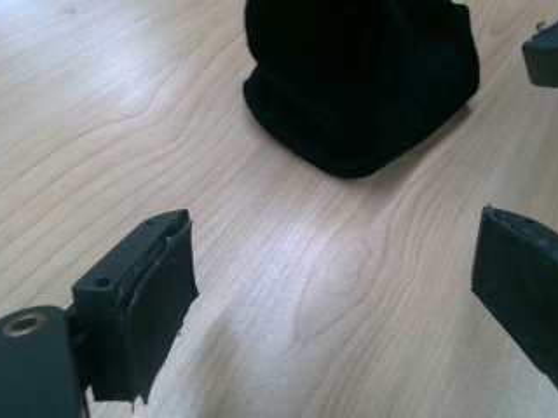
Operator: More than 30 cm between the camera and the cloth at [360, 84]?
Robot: No
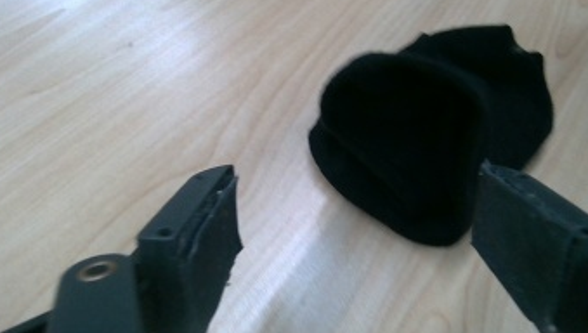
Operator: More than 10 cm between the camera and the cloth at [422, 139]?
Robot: Yes
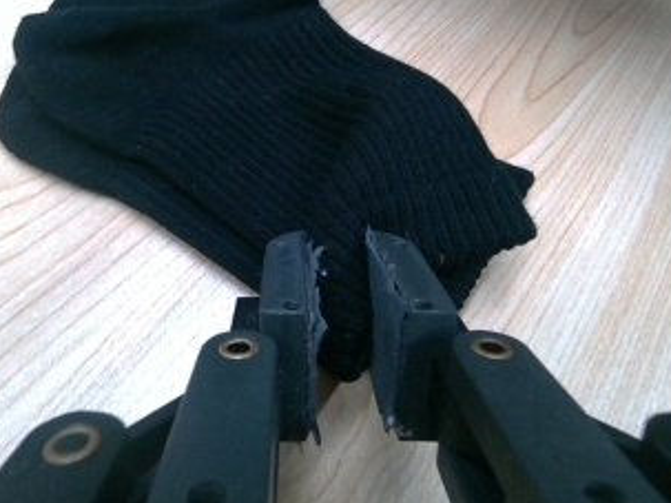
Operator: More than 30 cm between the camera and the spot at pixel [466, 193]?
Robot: No
